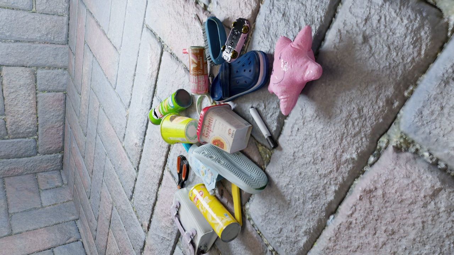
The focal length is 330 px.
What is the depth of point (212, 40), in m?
0.914
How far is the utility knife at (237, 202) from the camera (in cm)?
96.5
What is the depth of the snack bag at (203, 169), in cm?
105.2
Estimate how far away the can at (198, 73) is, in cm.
101.5
